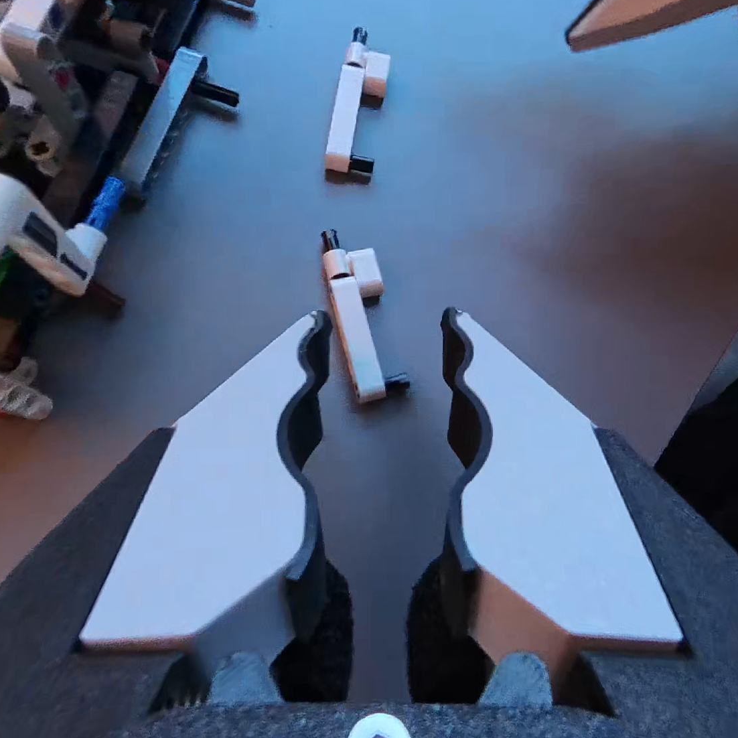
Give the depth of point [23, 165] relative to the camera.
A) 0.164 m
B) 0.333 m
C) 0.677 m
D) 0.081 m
A)
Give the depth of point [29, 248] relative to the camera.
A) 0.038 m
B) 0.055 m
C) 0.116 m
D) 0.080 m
C)
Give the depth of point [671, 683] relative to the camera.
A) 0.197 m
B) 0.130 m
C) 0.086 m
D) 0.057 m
D)
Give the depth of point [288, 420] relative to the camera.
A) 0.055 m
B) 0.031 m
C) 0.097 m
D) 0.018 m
C)
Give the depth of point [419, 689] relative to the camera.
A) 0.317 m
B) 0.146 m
B)
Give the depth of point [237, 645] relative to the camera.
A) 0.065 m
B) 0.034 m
A)
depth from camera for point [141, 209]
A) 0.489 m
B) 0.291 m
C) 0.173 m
C)
